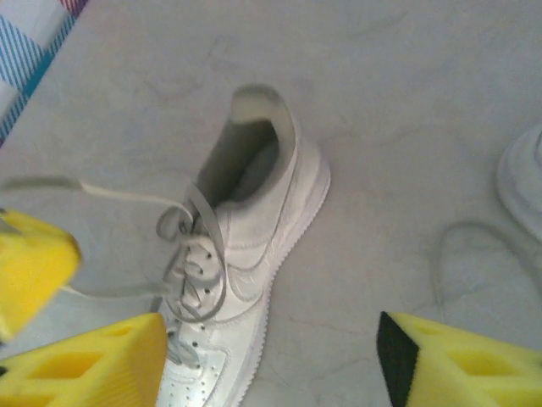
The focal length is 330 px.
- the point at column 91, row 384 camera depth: 6 centimeters.
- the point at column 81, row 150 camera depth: 45 centimeters.
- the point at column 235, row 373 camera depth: 25 centimeters.
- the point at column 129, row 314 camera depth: 34 centimeters.
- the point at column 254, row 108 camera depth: 23 centimeters.
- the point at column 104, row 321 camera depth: 35 centimeters.
